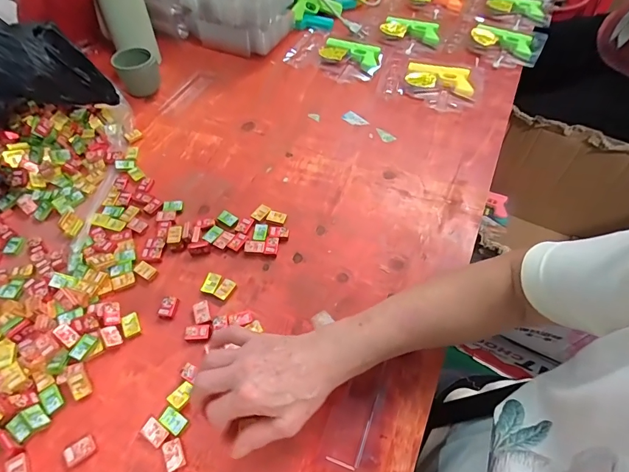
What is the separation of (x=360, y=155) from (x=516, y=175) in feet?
1.746

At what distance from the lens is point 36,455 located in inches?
14.60

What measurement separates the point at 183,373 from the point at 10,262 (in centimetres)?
27.9

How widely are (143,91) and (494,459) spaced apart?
0.728 metres

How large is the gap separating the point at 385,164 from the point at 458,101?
189mm

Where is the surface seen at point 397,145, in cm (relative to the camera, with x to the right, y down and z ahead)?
(13.0, -14.2, 61.4)

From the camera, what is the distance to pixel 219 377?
0.351 meters

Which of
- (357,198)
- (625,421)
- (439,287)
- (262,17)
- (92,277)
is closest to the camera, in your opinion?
(625,421)

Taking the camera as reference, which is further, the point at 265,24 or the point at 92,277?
the point at 265,24

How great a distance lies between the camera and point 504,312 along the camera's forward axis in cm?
35.7

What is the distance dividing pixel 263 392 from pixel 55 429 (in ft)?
0.734

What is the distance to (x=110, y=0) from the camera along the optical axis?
65.4cm

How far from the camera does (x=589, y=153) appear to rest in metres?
0.828

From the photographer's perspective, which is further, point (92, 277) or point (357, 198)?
point (357, 198)

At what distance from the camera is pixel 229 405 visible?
1.104 ft

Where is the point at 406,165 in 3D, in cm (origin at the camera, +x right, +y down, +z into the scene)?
(13.9, -10.6, 59.1)

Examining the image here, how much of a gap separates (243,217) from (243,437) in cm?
27.7

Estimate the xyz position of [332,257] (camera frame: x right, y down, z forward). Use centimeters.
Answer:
(2.3, 2.8, 49.6)

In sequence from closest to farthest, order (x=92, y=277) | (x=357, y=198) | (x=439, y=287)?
(x=439, y=287)
(x=92, y=277)
(x=357, y=198)

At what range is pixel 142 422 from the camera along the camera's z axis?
0.387 metres

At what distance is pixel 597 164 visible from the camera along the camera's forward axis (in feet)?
2.740

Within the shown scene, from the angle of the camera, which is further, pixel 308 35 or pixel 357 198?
pixel 308 35

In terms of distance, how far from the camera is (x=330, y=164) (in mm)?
593
